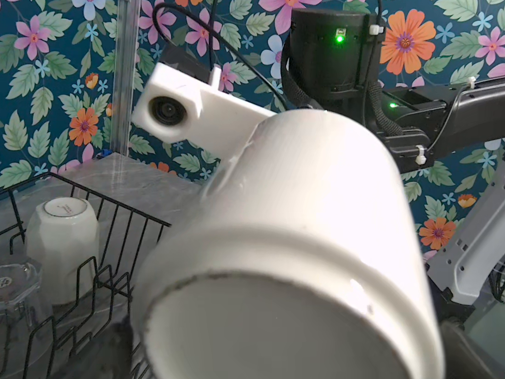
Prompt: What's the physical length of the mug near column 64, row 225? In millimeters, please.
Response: I'd guess 127 millimeters.

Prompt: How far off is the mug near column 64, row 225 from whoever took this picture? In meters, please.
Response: Maybe 0.369 meters.

